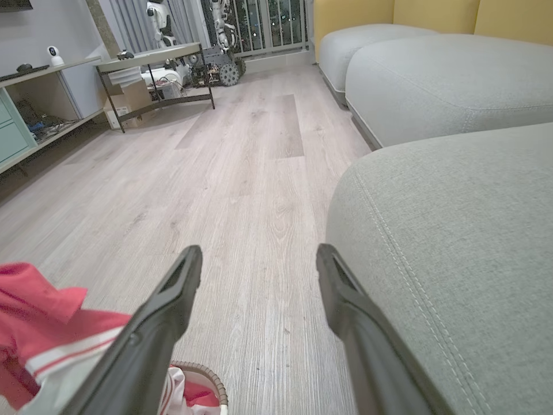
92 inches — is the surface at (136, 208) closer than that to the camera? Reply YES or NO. YES
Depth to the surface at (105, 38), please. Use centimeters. ~247.2 centimeters
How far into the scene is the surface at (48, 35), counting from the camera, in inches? ~86.7 inches
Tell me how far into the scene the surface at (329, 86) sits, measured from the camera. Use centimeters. ~218.5 centimeters
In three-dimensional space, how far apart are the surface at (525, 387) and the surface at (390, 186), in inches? ~10.1 inches
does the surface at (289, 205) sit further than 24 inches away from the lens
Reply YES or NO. YES
